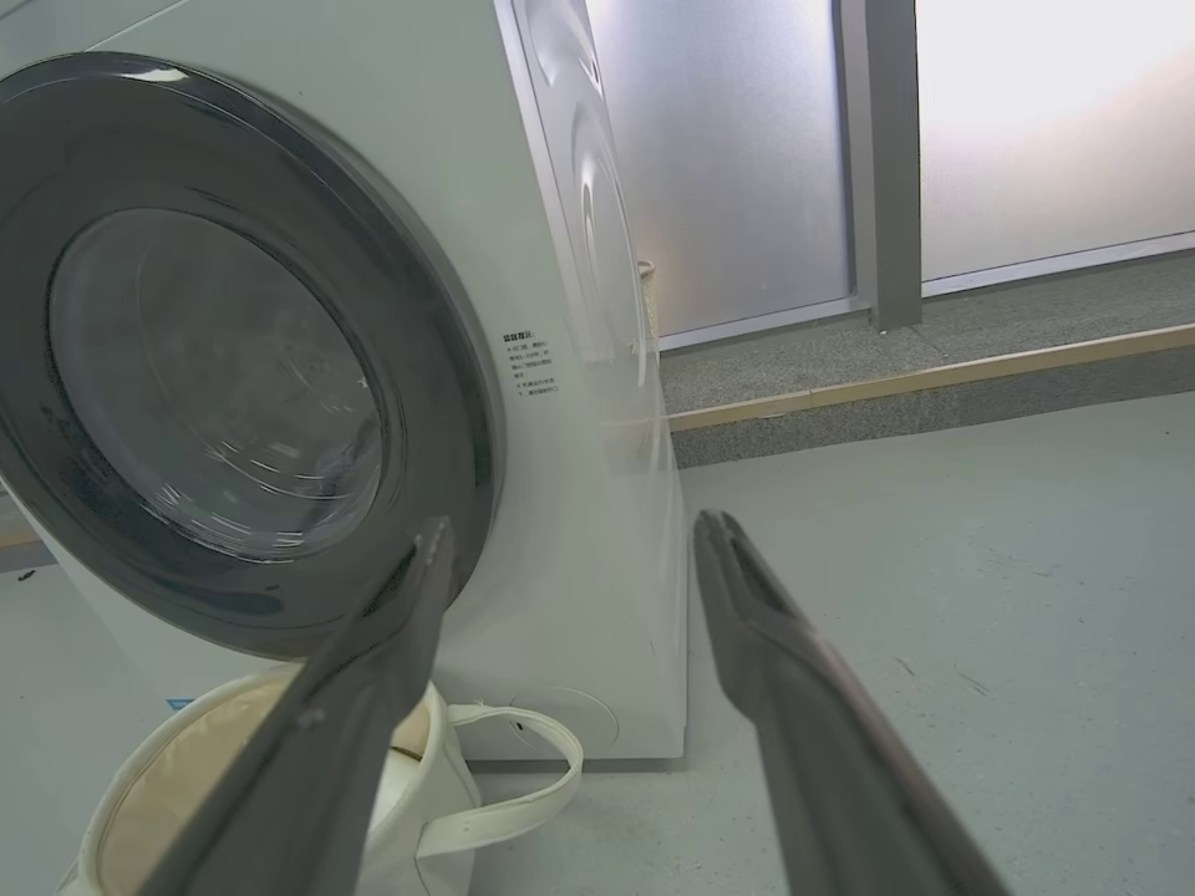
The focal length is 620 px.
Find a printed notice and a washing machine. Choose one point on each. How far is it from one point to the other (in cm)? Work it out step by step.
Printed notice: at (529, 352), depth ≈ 44.0 cm
Washing machine: at (230, 222), depth ≈ 42.1 cm
Difference in the image plane ≈ 22.3 cm
Depth difference = 44.0 - 42.1 = 1.9 cm
Total distance = √(difference in the image plane² + depth difference²) = √(22.3² + 1.9²) = 22.4 cm
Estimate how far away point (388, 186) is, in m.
0.404
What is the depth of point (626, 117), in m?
1.208
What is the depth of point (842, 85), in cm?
114.0
